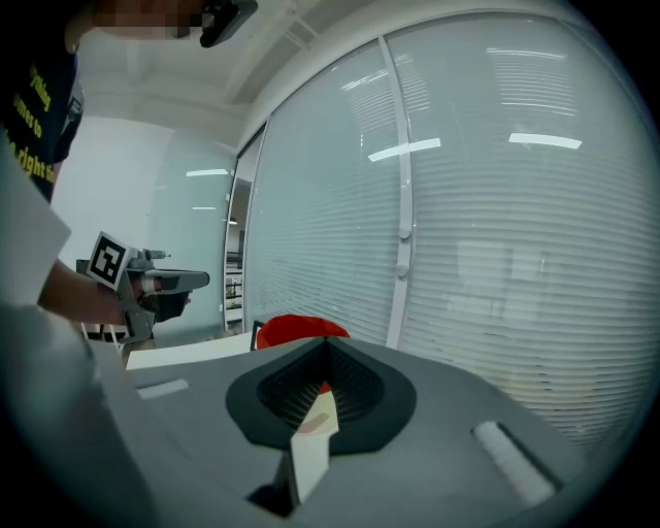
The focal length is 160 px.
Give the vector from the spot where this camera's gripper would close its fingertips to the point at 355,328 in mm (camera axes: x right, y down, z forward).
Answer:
(94, 168, 372)

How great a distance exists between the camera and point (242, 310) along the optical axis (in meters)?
1.136

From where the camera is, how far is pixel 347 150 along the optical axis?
0.517 m

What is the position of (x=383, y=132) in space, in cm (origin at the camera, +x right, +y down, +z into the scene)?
(18.3, -43.2, 41.9)

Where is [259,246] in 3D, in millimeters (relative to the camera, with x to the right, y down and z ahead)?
(-442, -87, 940)

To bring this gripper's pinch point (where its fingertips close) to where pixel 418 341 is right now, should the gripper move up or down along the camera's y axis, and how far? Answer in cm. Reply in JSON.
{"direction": "down", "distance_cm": 16.1}

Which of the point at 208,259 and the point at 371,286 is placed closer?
the point at 371,286

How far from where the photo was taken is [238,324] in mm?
2090

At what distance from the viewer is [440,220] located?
1.068 feet

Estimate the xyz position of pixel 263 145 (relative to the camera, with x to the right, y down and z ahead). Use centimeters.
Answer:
(-53.2, -93.9, 104.6)

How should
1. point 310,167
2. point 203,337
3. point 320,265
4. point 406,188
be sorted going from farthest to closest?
1. point 203,337
2. point 310,167
3. point 320,265
4. point 406,188

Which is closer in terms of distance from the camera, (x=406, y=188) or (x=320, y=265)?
(x=406, y=188)

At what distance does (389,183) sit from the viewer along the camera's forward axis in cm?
41.5

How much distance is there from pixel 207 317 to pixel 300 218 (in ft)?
6.166

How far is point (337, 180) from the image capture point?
54.4 cm

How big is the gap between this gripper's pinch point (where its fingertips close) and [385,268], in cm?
35.8

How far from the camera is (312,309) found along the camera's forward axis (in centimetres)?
60.8

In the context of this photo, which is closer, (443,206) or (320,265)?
(443,206)

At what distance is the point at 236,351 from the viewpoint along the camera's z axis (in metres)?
0.440

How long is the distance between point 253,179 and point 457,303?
1400mm

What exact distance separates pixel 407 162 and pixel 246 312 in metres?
1.311

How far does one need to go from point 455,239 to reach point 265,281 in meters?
0.894

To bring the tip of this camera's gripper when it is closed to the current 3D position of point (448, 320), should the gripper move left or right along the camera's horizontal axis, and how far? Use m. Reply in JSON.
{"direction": "right", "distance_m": 0.294}

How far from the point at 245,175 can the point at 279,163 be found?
1.372 meters

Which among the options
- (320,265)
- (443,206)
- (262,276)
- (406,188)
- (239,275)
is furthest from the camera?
(239,275)

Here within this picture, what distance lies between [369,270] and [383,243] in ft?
0.290

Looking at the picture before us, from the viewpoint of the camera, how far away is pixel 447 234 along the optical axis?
0.317 m
